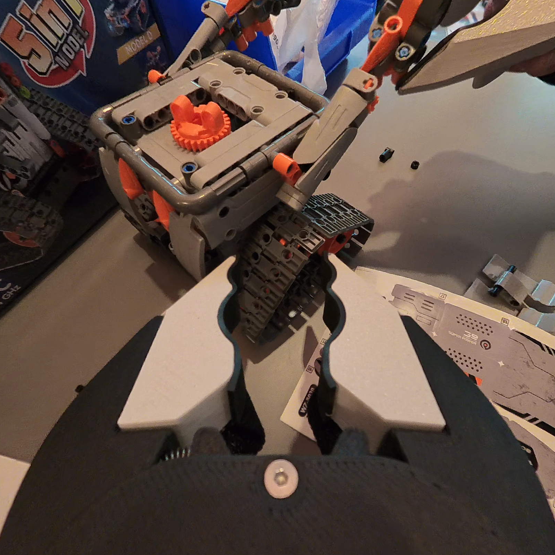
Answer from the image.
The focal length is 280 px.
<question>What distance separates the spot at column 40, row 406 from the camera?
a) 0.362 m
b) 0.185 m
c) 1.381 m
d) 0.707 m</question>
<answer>b</answer>
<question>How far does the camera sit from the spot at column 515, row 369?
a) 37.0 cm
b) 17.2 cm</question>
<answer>b</answer>
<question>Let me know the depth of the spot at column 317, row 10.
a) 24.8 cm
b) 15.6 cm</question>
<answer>a</answer>
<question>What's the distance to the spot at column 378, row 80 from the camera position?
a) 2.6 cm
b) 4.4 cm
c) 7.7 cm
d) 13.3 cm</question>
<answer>d</answer>
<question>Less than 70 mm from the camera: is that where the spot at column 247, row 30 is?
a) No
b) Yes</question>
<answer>a</answer>
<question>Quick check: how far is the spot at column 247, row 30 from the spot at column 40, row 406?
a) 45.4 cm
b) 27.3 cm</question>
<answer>b</answer>
